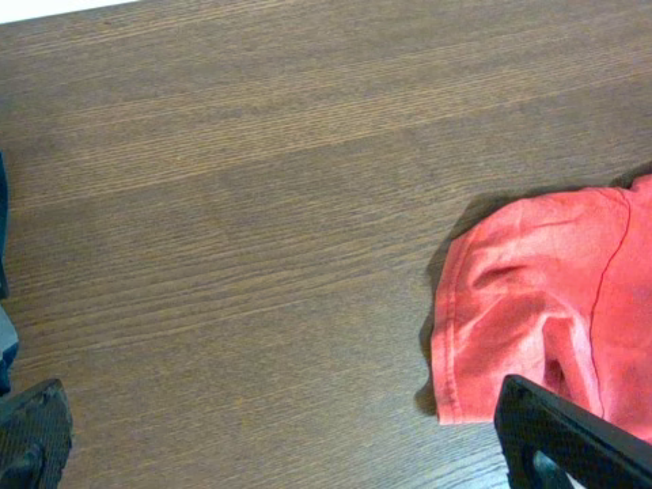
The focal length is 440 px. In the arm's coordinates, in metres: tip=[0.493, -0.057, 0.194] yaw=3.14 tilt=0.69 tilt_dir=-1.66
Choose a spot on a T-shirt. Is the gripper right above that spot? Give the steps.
T-shirt: at (579, 291)
Going straight down, the gripper lands at: (263, 365)
Error right in the image ≈ 0.227 m
Error up in the image ≈ 0.051 m
Image right, in the arm's axes = (cos(yaw), sin(yaw)) = (cos(3.14), sin(3.14)) = (-1.000, 0.002)
Image up, in the arm's axes = (-sin(yaw), cos(yaw)) = (-0.002, -1.000)
Move = error right · image right + error up · image up = 0.227 · (-1.000, 0.002) + 0.051 · (-0.002, -1.000) = (-0.227, -0.051) m
Goal = tip + move = (0.493, -0.057) + (-0.227, -0.051) = (0.266, -0.108) m
Length of the move = √((-0.227)² + (-0.051)²) = 0.233 m
Lined up (within 0.02 m)? 0.233 ≥ 0.02, so no
